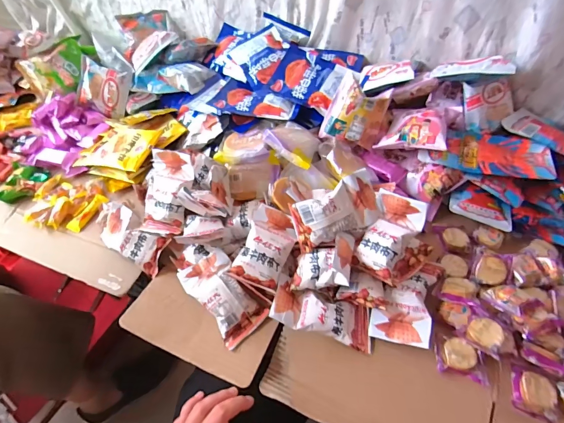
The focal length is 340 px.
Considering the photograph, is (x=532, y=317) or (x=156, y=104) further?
(x=156, y=104)

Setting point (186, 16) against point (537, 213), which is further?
point (186, 16)

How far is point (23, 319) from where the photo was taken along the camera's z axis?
56.7 centimetres

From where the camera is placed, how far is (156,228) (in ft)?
1.880

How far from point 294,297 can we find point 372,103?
0.354m

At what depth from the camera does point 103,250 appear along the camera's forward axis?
59.9 centimetres

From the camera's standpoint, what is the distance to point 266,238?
0.495 metres

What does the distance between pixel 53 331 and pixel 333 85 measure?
0.686m

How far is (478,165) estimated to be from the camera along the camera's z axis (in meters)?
0.559

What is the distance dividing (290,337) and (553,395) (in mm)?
326

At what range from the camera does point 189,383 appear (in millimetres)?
887

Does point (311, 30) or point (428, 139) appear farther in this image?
point (311, 30)

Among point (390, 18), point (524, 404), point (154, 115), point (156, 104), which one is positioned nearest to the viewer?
point (524, 404)

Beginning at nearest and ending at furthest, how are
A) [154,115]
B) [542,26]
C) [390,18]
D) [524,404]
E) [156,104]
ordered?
1. [524,404]
2. [542,26]
3. [390,18]
4. [154,115]
5. [156,104]

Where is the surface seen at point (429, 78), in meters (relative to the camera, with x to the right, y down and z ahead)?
(0.259, -0.233, 0.597)

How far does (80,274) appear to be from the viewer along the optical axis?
1.935ft

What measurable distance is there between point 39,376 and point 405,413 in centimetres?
64.3

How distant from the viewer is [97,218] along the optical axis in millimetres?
626

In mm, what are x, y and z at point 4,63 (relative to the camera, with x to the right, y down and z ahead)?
(-754, -403, 929)

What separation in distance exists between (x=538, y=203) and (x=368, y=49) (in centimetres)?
42.8

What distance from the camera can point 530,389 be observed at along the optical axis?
41.8 cm

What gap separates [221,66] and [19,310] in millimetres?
610

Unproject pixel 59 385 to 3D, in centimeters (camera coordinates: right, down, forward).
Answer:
(-44.3, 34.7, 68.0)
